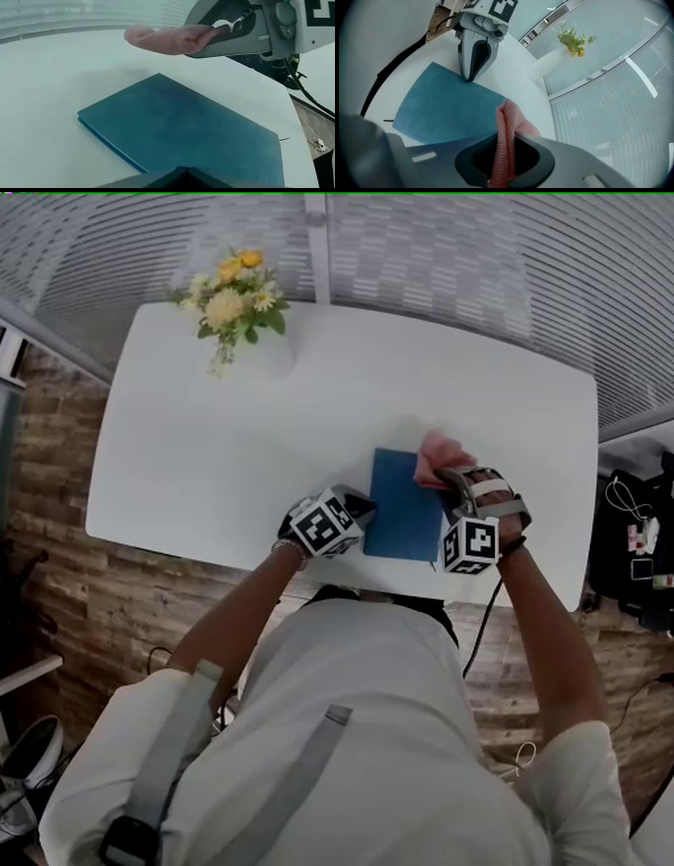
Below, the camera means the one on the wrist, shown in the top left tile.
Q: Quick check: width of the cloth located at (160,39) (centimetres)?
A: 2.7 centimetres
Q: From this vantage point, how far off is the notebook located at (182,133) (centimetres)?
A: 15.4 centimetres
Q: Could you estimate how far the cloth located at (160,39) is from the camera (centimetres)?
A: 14.5 centimetres
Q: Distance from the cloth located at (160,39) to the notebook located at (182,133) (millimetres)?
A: 100 millimetres
